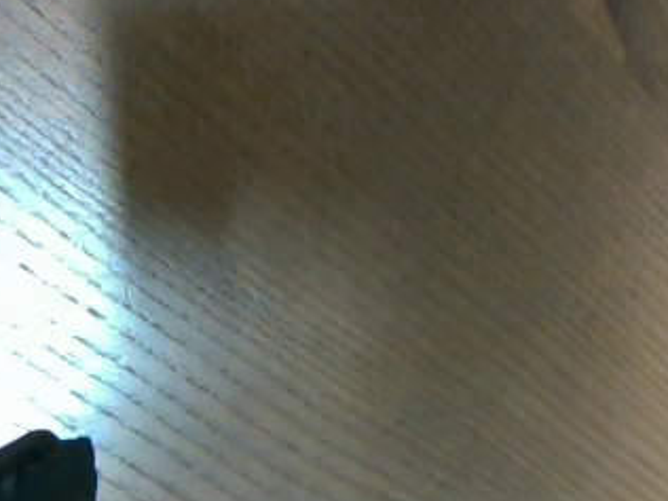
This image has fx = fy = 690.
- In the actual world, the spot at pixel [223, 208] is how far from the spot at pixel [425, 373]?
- I get 2.8 inches.
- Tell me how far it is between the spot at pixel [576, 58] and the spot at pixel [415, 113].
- I get 1.8 inches.
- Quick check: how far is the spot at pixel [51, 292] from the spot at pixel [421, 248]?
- Best guess: 3.5 inches.
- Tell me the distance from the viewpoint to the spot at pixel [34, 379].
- It's roughly 6.6 inches from the lens.
